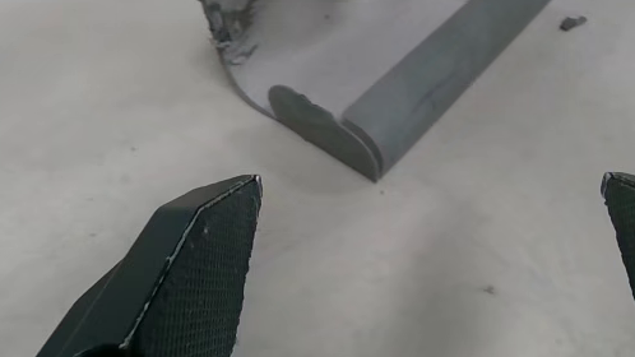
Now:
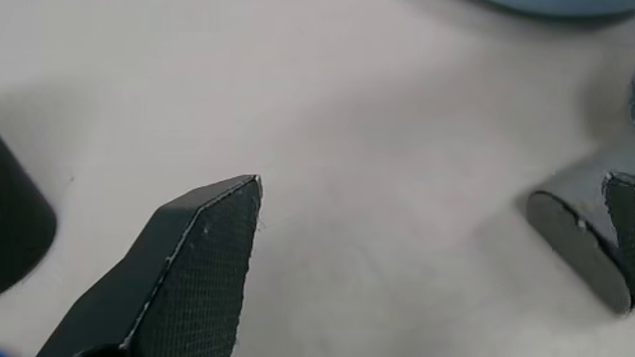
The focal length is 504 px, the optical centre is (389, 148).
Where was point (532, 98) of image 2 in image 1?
[374, 24]
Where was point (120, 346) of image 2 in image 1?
on the gripper
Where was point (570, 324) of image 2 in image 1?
[412, 248]
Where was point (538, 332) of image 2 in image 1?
[380, 260]
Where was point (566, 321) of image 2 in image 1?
[408, 246]
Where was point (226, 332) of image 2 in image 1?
on the gripper
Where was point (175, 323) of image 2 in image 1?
on the gripper
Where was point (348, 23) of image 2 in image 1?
out of view
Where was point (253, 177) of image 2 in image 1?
on the gripper
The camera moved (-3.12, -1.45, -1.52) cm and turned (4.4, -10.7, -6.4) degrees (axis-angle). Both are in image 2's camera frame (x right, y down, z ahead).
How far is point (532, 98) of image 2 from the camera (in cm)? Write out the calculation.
Match in image 1: (374, 24)
Lens distortion: small
Corrected for the turn = (374, 24) rotated by (-4.4, 10.7, 6.4) degrees = (480, 67)
Parallax in x = 480 − 532 = -52 px
Pixels from centre = 480 − 389 = 91 px
Depth = (focal length × move right − pixels from centre × move ahead) / parallax = (504 × (-3.12) − 91 × (-1.52)) / (-52) = (-1572.48 − (-138.32)) / (-52) = -1434.16 / (-52) = 27.6 cm
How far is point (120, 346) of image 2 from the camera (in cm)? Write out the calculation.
Match in image 1: it moves with the camera, so can't triangulate
Depth by eye ≈ 5.5 cm
